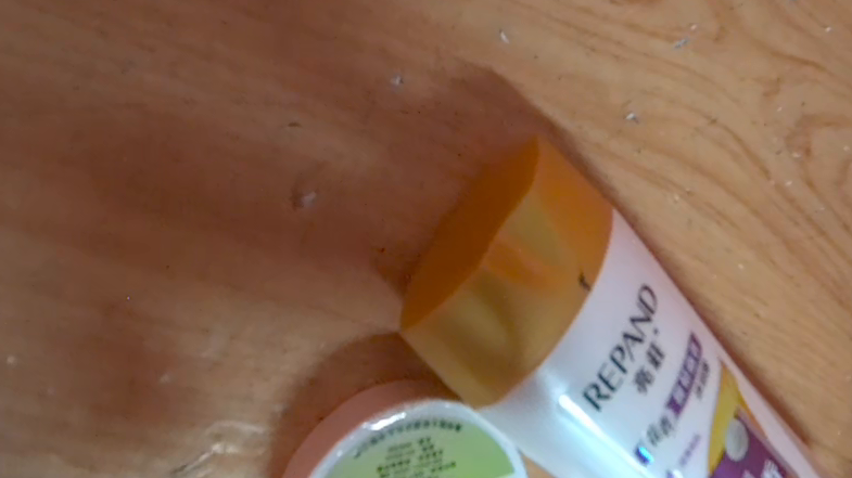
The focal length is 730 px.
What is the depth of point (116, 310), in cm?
10.9
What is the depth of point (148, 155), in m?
0.109
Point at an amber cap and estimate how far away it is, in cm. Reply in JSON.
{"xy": [512, 260], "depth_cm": 11.1}
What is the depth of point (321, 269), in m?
0.123
